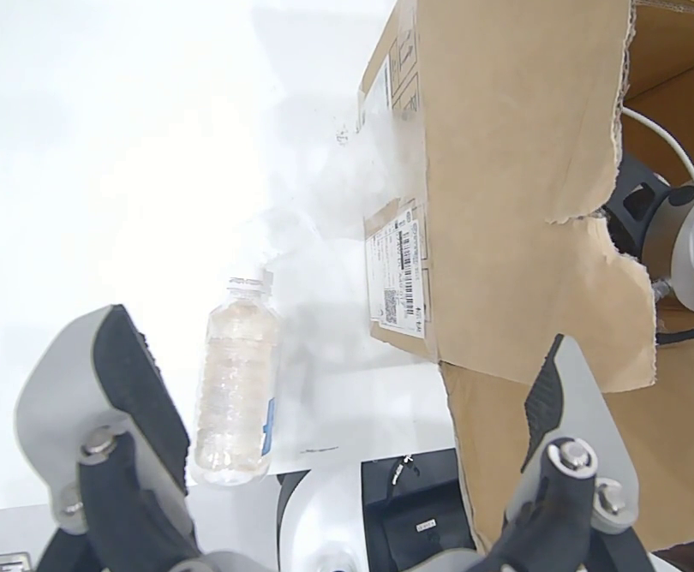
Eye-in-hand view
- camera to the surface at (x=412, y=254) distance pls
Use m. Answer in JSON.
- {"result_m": 0.252}
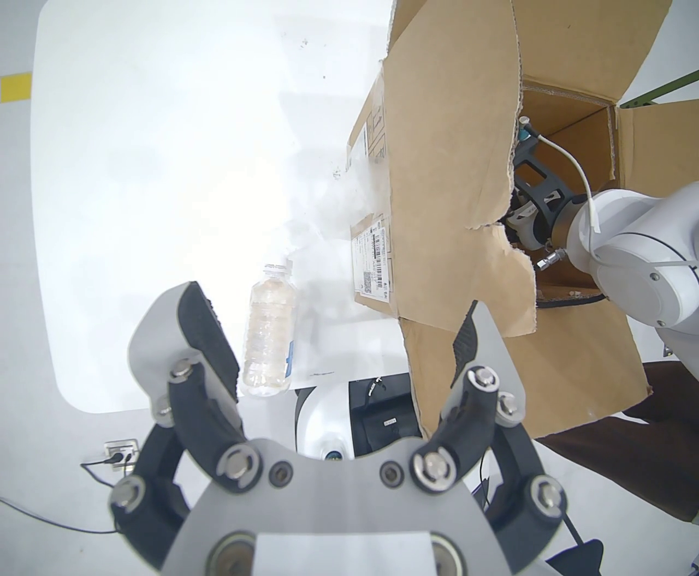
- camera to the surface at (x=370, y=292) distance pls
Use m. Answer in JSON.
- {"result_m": 0.287}
